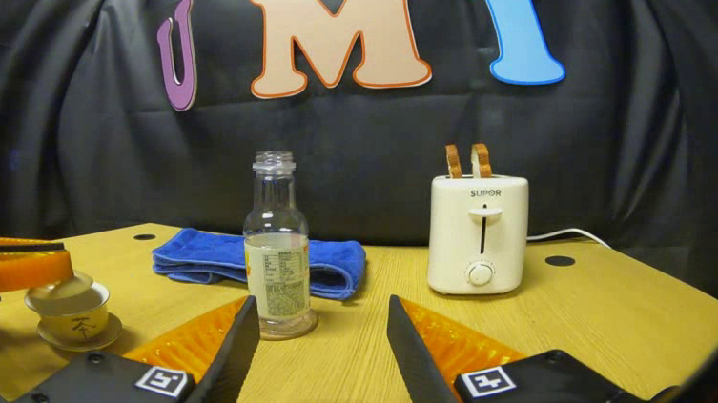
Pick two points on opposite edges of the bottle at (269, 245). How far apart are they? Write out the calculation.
Actual span ~ 5.8 cm
Edge pixels: (244, 248), (308, 241)
Apparent span = sqrt((308 - 244)**2 + (248 - 241)**2) = 64 px
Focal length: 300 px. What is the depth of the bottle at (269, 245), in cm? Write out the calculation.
Depth = focal length * actual span / apparent span = 300 * 5.8 / 64 = 27.2 cm
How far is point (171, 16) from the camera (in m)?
0.67
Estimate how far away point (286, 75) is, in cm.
60.3
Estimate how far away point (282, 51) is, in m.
0.60
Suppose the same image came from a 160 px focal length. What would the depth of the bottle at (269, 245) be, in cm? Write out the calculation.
Depth = focal length * actual span / apparent span = 160 * 5.8 / 64 = 14.5 cm
